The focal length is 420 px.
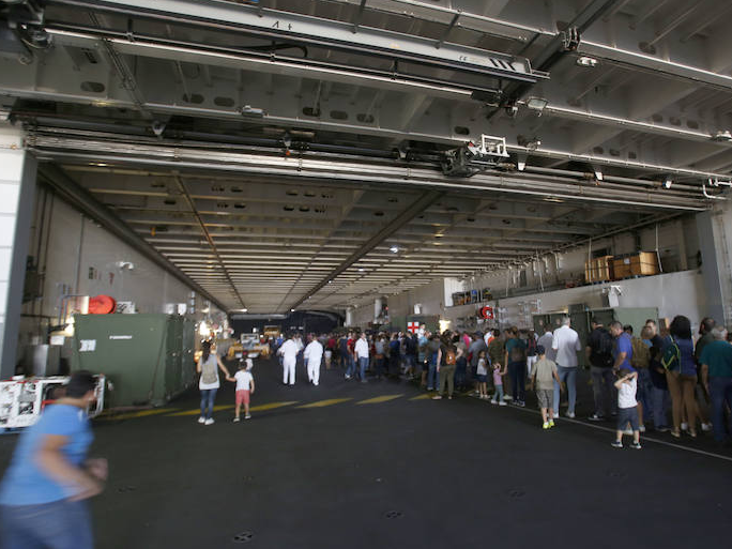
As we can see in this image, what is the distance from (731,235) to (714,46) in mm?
7622

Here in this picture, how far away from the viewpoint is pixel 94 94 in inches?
285

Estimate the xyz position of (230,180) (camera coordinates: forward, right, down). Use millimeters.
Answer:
(11219, -3419, -2432)

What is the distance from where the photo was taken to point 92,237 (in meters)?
13.4

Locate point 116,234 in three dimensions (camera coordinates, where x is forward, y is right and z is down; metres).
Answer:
(14.86, -8.17, -1.33)

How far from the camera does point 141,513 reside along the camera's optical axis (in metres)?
4.33

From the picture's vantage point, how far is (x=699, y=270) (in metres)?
12.0

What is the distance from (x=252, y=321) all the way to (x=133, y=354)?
6128cm

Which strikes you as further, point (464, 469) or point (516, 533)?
point (464, 469)

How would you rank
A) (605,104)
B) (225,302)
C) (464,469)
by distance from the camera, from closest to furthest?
(464,469) < (605,104) < (225,302)

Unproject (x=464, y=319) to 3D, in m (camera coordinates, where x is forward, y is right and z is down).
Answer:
(22.62, 5.48, 2.45)

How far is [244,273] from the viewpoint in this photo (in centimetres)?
2406

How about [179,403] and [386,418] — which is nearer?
[386,418]

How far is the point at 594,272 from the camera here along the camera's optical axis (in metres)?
15.5

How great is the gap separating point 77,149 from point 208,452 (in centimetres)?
615

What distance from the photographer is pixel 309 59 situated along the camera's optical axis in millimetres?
6018

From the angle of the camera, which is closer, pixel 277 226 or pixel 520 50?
pixel 520 50

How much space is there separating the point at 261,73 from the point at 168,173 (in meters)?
3.79

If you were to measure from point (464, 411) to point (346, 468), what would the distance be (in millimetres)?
4109

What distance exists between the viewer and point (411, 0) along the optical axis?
498cm

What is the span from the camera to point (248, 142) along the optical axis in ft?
28.4

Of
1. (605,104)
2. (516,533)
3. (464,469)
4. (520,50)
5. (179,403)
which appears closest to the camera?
(516,533)

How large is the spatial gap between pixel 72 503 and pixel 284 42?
554 cm
